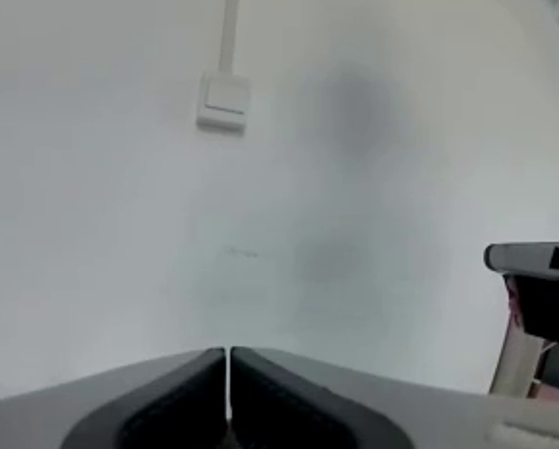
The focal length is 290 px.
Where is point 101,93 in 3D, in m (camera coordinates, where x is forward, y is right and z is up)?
(0.412, -0.299, 0.225)

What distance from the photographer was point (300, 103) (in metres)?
0.56

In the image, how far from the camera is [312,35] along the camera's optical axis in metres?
0.56

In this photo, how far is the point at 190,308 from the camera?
0.50m

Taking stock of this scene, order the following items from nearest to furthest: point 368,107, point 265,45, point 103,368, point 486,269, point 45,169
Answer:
point 45,169, point 103,368, point 265,45, point 368,107, point 486,269

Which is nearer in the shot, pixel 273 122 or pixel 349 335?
pixel 273 122

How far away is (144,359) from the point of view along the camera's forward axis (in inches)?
18.56

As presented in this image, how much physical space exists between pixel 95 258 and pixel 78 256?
3.1cm

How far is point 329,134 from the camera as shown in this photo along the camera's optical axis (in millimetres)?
584

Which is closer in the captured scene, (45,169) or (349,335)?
(45,169)

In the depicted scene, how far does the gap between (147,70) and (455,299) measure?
3.093ft

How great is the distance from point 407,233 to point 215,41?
59.1 cm

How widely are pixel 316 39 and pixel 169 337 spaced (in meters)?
0.67

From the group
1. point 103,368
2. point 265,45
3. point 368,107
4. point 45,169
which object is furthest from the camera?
point 368,107

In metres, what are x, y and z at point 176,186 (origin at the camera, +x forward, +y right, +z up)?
(0.476, -0.175, 0.065)

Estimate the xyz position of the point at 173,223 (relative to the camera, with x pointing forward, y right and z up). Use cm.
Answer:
(47.8, -18.2, 0.1)

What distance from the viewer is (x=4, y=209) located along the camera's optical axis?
1.189 feet

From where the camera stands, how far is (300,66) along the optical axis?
1.804 ft

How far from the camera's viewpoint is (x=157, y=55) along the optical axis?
1.451ft

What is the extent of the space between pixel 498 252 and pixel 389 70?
1.836ft

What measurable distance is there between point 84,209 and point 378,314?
65.1 cm

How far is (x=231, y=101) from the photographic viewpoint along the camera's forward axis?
457 millimetres
